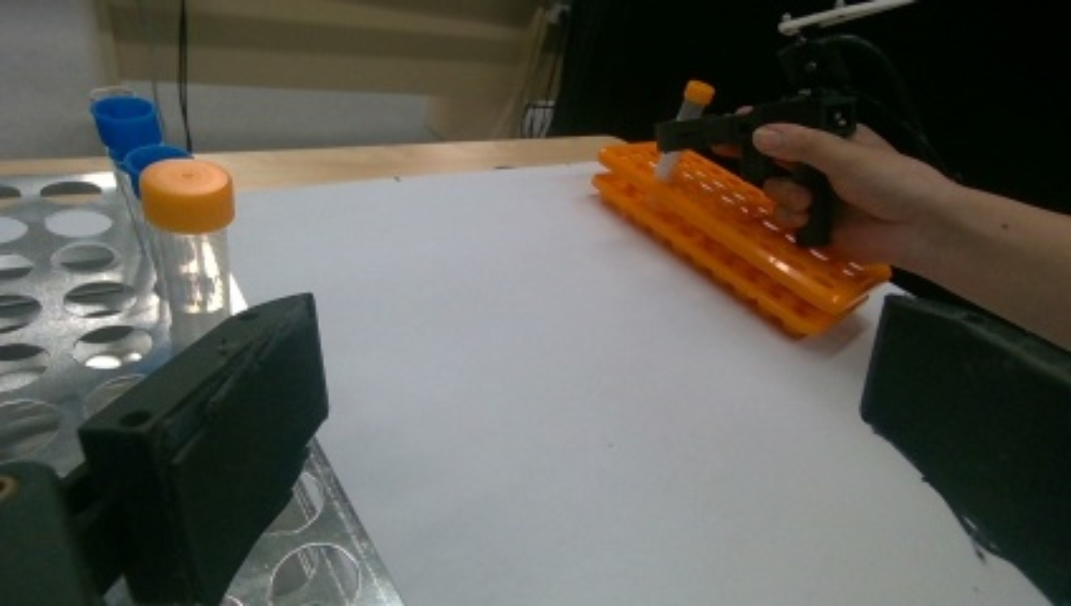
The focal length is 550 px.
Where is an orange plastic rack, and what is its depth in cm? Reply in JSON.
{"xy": [703, 210], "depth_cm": 44.6}
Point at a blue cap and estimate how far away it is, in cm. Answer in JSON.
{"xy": [125, 114], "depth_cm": 16.3}
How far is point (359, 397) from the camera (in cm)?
26.2
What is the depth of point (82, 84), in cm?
189.5
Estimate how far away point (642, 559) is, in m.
0.235
